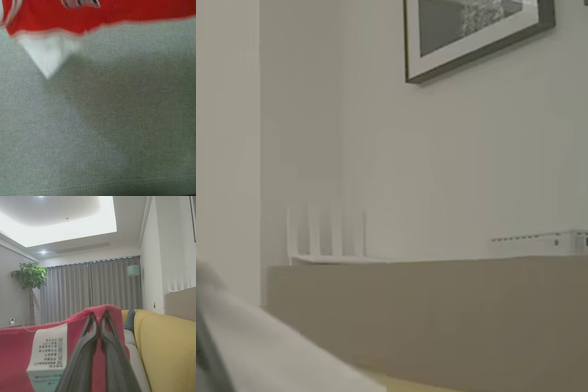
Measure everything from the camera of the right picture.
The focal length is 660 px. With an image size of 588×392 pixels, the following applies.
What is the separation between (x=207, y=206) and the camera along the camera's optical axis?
2.267m

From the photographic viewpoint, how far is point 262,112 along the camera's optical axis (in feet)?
6.476

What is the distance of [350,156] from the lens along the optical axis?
2102 mm

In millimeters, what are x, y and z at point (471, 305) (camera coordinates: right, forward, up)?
(126, 1259, -190)

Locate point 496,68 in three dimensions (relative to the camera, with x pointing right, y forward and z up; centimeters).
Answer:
(21.4, 166.2, 28.3)

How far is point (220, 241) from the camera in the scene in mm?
2143

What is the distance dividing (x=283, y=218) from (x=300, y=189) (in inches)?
4.46

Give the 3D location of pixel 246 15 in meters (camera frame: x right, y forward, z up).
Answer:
(-0.435, 2.092, 0.573)

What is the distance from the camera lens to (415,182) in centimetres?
186.0

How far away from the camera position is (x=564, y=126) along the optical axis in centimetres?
150.9

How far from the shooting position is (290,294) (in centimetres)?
177.1

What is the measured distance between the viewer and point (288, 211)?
1.953 m

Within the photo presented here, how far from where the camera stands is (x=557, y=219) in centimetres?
150.4
